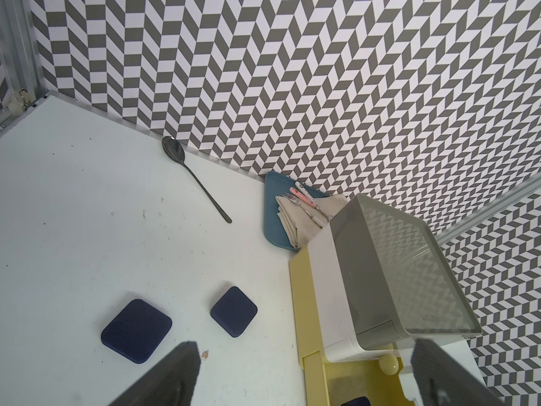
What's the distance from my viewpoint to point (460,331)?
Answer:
Roughly 28.3 cm
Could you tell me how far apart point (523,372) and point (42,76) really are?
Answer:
Roughly 130.3 cm
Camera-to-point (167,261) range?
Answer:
Roughly 37.7 cm
